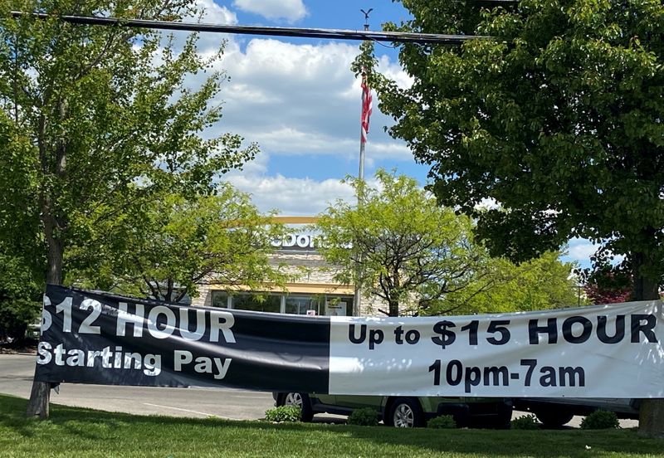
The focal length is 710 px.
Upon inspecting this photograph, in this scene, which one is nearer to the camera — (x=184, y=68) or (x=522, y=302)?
(x=184, y=68)

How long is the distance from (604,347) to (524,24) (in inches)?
158

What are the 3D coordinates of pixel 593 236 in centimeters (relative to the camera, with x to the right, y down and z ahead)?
(319, 9, 868)

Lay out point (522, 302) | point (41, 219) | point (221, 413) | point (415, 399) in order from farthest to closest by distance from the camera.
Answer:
1. point (522, 302)
2. point (221, 413)
3. point (415, 399)
4. point (41, 219)

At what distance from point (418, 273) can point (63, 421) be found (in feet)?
40.7

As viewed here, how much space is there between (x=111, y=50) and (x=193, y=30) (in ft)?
8.10

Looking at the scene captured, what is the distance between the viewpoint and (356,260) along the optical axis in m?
21.1

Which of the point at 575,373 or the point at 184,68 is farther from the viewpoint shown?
the point at 184,68

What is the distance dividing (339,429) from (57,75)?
6111mm

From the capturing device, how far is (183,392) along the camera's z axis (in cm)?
2122

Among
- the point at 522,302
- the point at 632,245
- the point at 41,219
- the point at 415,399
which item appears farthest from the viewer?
the point at 522,302

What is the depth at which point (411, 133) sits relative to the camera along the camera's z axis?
9.65m

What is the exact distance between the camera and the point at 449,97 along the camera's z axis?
9.23 meters

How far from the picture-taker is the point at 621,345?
8.62 m

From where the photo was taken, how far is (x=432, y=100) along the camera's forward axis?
386 inches

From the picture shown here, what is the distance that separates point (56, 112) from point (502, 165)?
590 cm

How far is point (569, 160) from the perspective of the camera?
7801 mm

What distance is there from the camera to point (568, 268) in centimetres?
2414

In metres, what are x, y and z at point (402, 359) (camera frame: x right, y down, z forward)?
(0.90, 1.65, 8.98)

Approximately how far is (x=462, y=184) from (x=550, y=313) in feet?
6.68

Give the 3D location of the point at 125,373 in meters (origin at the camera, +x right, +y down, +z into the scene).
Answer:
(-2.62, 1.84, 9.03)

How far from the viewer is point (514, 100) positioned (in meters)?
8.30

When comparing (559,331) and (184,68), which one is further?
(184,68)
